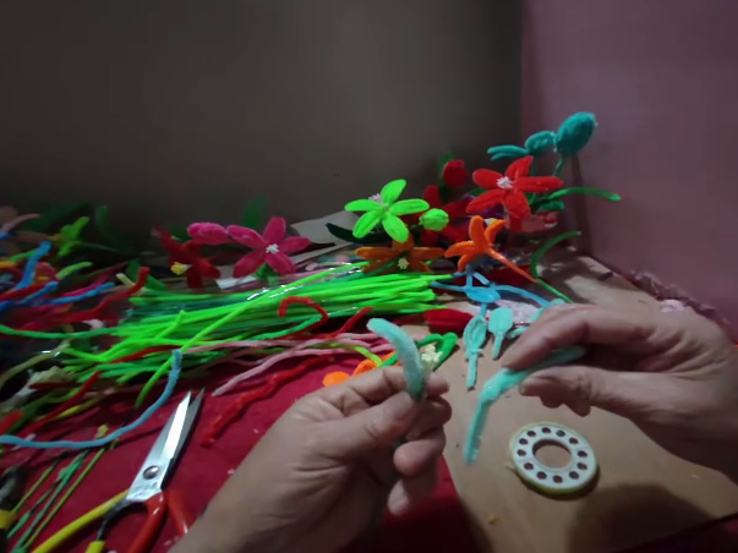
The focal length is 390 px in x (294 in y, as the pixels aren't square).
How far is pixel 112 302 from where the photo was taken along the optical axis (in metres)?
0.427

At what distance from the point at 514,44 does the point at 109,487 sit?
0.667 m

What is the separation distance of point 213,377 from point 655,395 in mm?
362

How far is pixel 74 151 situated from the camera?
1178mm

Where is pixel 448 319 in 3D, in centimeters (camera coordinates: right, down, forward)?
(7.7, 5.4, 36.4)

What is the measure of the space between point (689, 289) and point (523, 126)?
0.327 m

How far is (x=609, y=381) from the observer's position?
14.3 centimetres

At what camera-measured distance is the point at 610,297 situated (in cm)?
37.2

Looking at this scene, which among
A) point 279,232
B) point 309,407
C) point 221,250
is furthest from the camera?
point 221,250

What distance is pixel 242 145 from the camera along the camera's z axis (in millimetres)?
791

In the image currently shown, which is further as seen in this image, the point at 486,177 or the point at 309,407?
the point at 486,177

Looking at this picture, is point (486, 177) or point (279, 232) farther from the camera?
point (279, 232)

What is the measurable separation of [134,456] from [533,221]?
1.461 ft

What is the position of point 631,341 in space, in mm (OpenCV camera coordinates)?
(105, 35, 143)

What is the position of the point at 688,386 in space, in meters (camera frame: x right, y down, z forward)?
(0.119, 0.055, 0.131)

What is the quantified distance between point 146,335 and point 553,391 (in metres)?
0.354

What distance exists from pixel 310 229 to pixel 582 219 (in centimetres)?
35.4

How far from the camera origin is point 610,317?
5.72 inches

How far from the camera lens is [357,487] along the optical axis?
0.609ft

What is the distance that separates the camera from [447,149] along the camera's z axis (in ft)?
1.758

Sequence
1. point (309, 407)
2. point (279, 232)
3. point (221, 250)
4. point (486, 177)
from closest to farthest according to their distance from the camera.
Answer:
point (309, 407)
point (486, 177)
point (279, 232)
point (221, 250)

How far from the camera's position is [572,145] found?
13.22 inches

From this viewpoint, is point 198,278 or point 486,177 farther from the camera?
point 198,278
